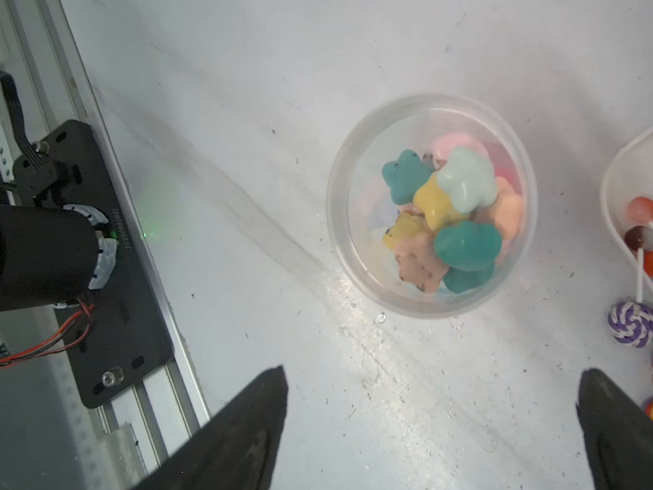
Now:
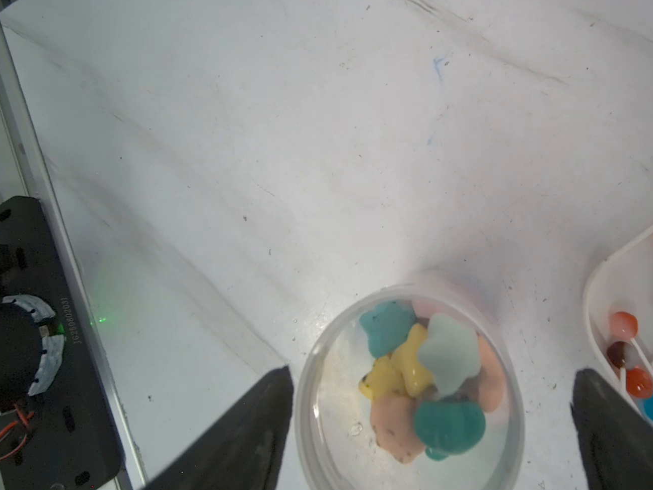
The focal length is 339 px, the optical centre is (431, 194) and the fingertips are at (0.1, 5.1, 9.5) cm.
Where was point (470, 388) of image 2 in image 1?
[485, 216]
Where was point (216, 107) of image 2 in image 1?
[243, 31]
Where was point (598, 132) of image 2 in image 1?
[617, 29]
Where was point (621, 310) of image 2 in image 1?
[640, 196]
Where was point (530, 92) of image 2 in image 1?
out of view
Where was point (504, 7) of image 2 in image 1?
out of view
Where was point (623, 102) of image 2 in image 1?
out of view
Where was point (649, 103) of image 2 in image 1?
out of view
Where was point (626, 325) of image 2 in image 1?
[645, 209]
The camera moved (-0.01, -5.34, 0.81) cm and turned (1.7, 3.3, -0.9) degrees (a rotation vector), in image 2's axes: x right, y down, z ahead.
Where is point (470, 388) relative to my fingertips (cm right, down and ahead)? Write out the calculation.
Match in image 1: (485, 216)
Lens distortion: small
With the camera's turn undone = (485, 216) rotated by (-1.7, -3.3, 0.9) degrees = (465, 227)
Disparity in y = 227 - 388 = -161 px
Pixels from centre = 227 - 194 = 33 px
Depth = (focal length * move down - pixels from centre * move ahead) / disparity = (339 * (-5.34) - 33 * 0.81) / (-161) = (-1810.26 - 26.73) / (-161) = -1836.99 / (-161) = 11.4 cm
Right of the camera ~ 1.3 cm
Down from the camera ~ 6.1 cm
Offset = (right, down, depth) - fingertips = (1.3, 6.1, 11.4) - (0.1, 5.1, 9.5) = (1.2, 1.0, 1.9) cm
Between the fingers? maybe
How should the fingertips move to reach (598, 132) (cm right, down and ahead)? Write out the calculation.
Match in image 1: (617, 29)
Lens distortion: small, but non-square pixels can throw off triangulation
Depth ~ 21.7 cm
Right of the camera ~ 10.8 cm
Down from the camera ~ -3.7 cm
Offset = (right, down, depth) - fingertips = (10.8, -3.7, 21.7) - (0.1, 5.1, 9.5) = (10.7, -8.8, 12.2) cm
Between the fingers? no
